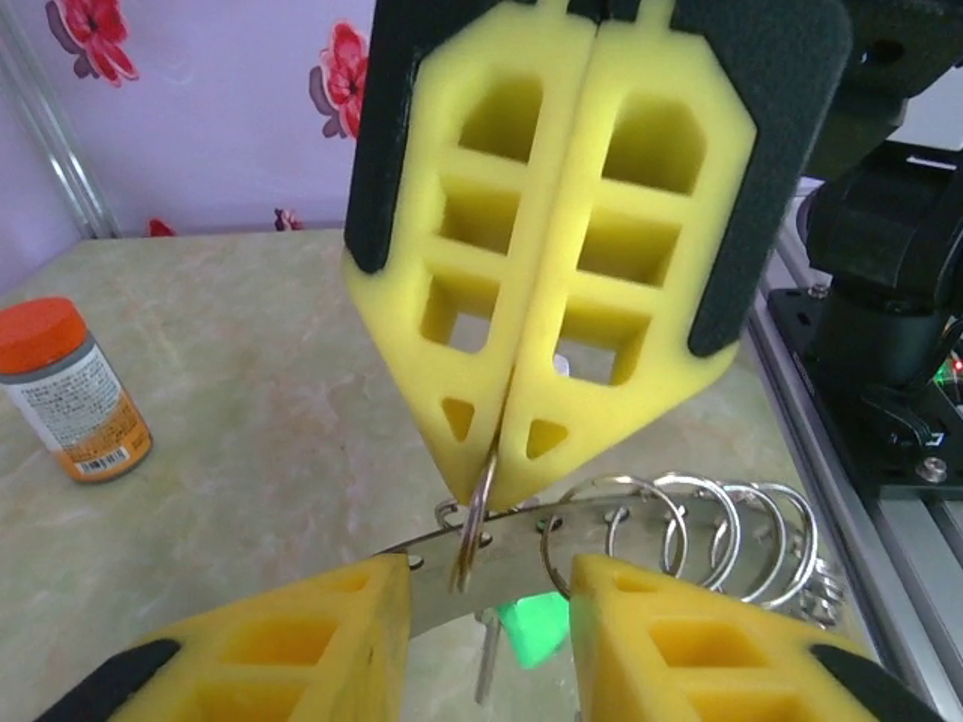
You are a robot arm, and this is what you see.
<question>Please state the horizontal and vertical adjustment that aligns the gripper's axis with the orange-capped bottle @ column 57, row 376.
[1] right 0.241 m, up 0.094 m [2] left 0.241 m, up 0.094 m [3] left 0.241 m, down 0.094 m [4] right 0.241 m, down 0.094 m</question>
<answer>3</answer>
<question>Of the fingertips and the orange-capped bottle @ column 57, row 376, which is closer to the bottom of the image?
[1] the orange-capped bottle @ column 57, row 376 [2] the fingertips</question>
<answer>2</answer>
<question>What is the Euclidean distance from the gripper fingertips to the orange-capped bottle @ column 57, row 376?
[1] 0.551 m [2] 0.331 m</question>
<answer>2</answer>
